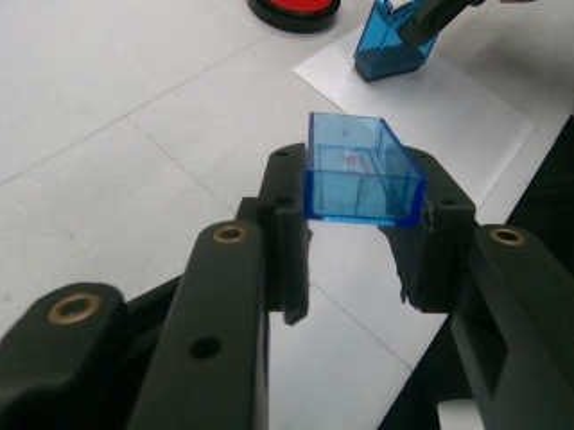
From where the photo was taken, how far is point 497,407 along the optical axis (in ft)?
0.215

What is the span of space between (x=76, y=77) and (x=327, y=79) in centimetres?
15.0

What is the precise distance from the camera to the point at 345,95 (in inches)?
10.05

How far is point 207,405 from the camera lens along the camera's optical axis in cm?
4.7

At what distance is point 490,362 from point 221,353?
53mm

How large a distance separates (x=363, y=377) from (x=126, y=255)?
12.1 centimetres

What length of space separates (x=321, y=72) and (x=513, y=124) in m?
0.143

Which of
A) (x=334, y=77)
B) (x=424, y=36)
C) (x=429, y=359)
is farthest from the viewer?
(x=334, y=77)

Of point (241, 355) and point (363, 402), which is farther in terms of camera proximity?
point (363, 402)

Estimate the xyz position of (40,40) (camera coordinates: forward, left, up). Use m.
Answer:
(0.240, 0.144, 0.103)

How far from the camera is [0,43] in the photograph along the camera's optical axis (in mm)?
234

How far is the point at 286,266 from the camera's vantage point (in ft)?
0.284

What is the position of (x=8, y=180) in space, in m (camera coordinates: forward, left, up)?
(0.195, 0.131, 0.017)

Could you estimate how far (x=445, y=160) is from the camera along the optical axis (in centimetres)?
24.1

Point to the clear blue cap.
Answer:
(359,171)

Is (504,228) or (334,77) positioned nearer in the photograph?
(504,228)

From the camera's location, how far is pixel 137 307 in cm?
7.5

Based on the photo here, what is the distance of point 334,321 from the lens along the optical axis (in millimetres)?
183
